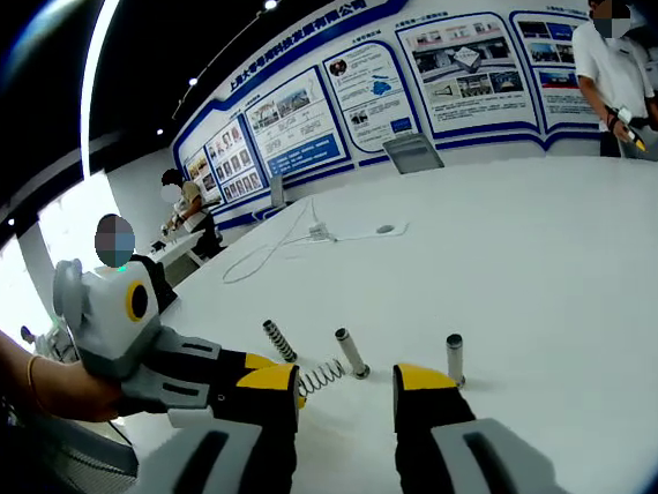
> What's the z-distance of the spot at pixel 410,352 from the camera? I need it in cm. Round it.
21 cm.
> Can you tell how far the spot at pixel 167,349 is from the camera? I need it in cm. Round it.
15 cm.
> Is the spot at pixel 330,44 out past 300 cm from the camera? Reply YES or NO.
NO.
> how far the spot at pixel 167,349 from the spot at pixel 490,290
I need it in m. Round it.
0.33 m.
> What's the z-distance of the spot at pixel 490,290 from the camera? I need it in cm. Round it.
23 cm.
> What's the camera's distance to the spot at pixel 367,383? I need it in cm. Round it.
20 cm.
